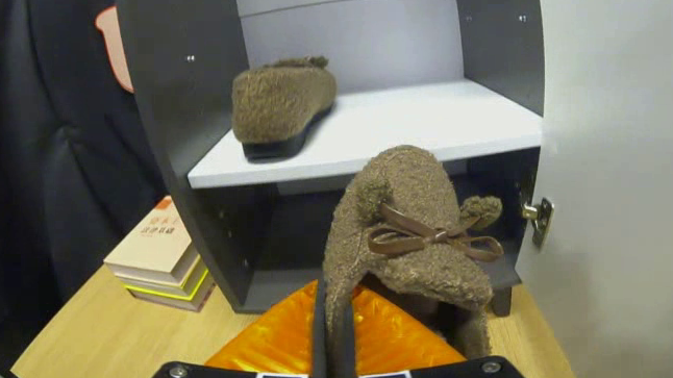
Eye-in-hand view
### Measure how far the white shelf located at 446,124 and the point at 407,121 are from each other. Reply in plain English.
Straight-line distance, the white shelf located at 446,124 to the point at 407,121: 40 mm.

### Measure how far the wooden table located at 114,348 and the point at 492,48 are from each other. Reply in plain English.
Straight-line distance, the wooden table located at 114,348 to the point at 492,48: 730 mm.

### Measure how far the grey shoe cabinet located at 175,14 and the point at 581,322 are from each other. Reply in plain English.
Straight-line distance, the grey shoe cabinet located at 175,14 to the point at 581,322: 474 mm.

